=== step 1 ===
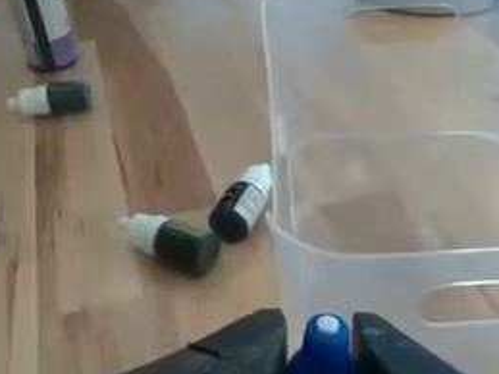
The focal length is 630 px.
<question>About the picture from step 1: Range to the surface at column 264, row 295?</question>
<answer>The camera is 253 millimeters from the surface at column 264, row 295.</answer>
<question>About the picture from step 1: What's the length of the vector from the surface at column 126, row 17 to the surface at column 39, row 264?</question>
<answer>Roughly 278 millimeters in a straight line.</answer>
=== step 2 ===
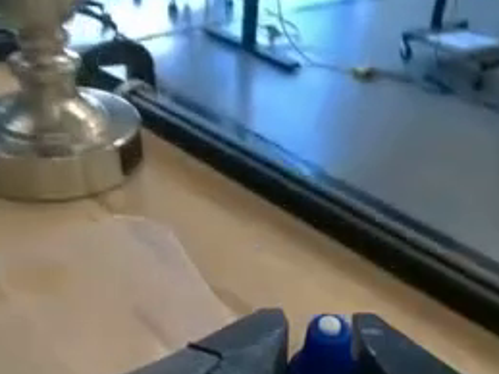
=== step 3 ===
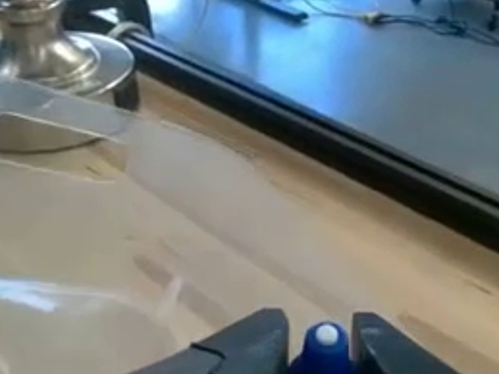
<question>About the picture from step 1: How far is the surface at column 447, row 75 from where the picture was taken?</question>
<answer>Estimated at 395 millimeters.</answer>
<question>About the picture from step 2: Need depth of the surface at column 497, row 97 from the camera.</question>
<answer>Approximately 3191 millimeters.</answer>
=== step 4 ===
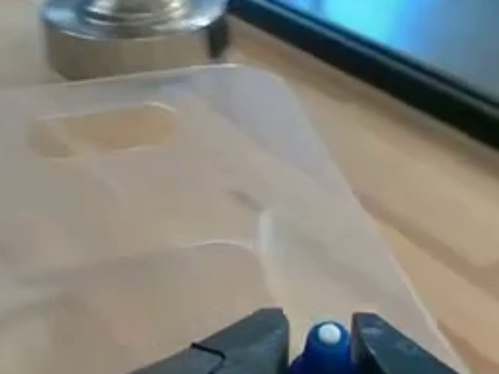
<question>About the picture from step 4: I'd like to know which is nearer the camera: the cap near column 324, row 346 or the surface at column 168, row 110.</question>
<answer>The cap near column 324, row 346 is nearer.</answer>
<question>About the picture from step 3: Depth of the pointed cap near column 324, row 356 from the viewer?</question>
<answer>It's about 91 millimeters away.</answer>
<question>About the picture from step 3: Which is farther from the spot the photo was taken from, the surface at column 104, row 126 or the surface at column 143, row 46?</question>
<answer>The surface at column 143, row 46, by depth.</answer>
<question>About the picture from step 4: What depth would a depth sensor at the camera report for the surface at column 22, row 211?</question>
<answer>The depth is 303 millimeters.</answer>
